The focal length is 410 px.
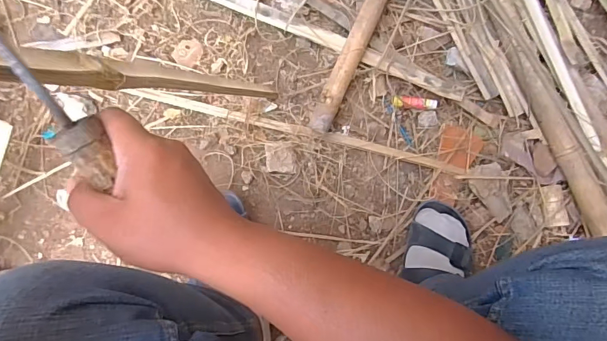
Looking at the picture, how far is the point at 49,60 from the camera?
0.305 metres

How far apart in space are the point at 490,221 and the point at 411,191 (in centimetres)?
14.3

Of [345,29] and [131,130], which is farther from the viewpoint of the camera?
[345,29]

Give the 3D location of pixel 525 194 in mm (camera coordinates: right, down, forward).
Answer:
(381, 42, 672)

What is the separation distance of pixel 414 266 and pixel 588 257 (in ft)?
1.144

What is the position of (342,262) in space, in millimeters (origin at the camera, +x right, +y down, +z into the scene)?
(27, 62, 270)

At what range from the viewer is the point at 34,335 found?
0.816 feet

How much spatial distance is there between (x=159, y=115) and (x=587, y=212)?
0.713 m

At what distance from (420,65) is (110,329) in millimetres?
621

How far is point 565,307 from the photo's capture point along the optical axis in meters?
0.280

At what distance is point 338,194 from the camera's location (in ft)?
2.229

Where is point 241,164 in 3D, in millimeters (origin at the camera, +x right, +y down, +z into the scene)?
(-102, -10, 684)

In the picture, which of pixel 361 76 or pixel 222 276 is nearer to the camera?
pixel 222 276

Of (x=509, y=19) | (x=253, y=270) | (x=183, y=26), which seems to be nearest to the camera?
(x=253, y=270)

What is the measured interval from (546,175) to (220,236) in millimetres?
604

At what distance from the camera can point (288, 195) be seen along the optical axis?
0.683m

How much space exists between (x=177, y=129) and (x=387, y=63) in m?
0.363

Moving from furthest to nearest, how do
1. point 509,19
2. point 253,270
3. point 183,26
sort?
point 183,26
point 509,19
point 253,270

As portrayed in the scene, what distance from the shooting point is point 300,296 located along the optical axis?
257mm

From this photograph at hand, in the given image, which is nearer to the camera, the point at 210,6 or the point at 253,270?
the point at 253,270

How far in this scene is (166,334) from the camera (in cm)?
30.0

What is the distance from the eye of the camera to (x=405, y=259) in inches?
25.21

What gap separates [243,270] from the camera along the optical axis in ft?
0.855
